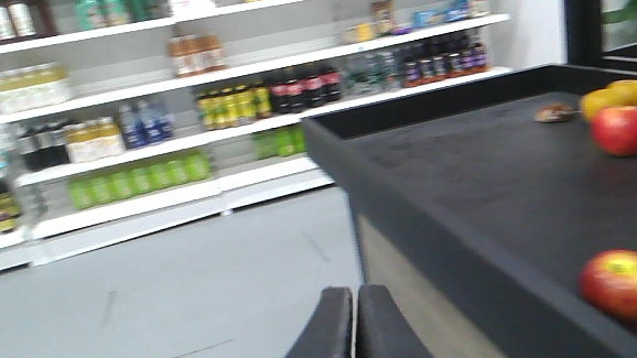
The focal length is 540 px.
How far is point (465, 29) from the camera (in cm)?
323.1
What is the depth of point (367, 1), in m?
3.146
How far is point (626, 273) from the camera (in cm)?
49.8
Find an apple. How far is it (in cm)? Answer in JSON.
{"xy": [621, 129], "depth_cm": 93.7}
